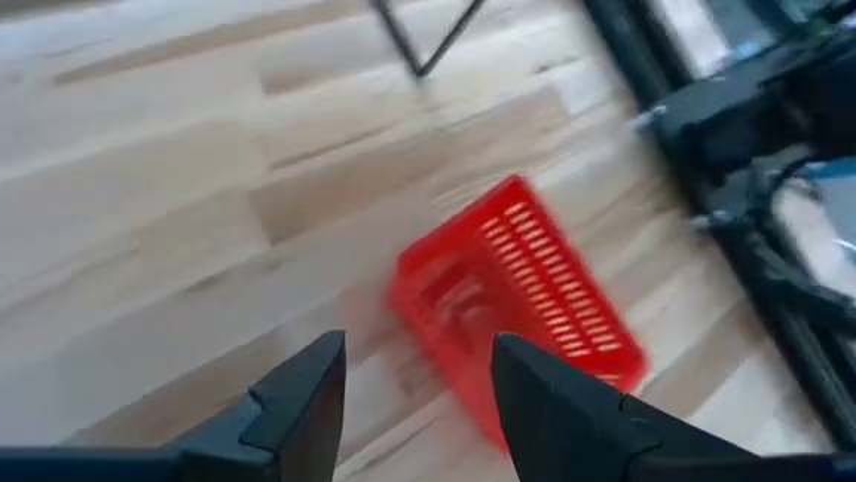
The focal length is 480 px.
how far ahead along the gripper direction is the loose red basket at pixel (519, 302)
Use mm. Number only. 222
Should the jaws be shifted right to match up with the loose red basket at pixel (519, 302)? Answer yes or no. yes
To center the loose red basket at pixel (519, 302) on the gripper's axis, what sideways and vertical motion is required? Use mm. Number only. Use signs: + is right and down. 87, 83
